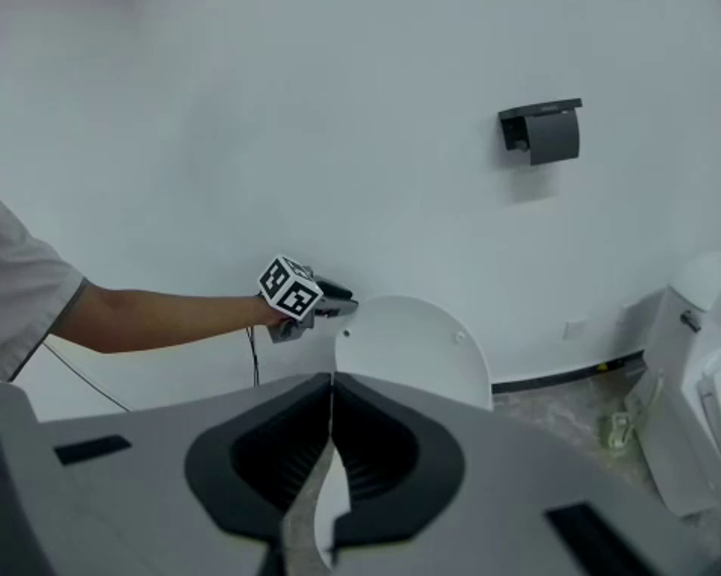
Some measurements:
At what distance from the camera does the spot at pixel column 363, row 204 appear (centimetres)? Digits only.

64.0

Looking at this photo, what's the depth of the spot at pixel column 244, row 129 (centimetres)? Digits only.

55.9

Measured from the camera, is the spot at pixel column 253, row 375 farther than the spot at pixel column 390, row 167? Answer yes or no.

Yes.

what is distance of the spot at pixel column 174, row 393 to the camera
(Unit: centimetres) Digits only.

59.6

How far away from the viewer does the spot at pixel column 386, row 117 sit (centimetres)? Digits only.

48.9

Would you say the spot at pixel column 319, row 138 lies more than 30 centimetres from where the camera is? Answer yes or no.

Yes.

